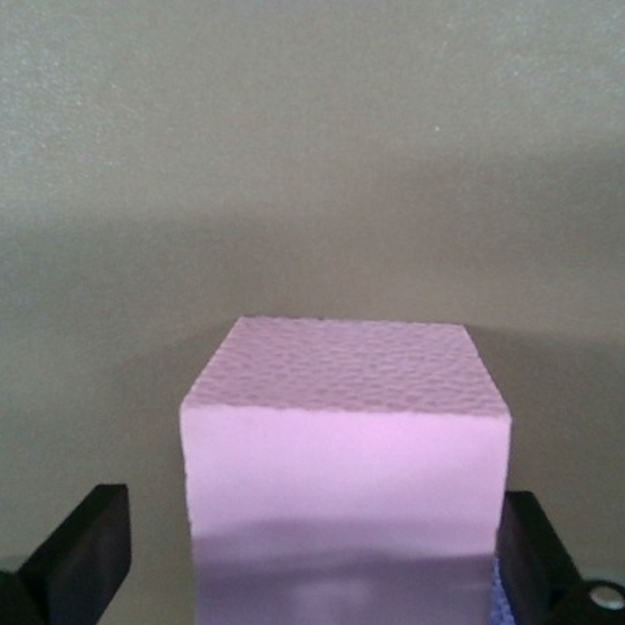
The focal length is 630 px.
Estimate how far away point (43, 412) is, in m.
0.17
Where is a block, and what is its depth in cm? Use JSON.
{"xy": [345, 443], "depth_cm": 10.9}
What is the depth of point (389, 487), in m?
0.11
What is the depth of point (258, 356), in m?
0.14
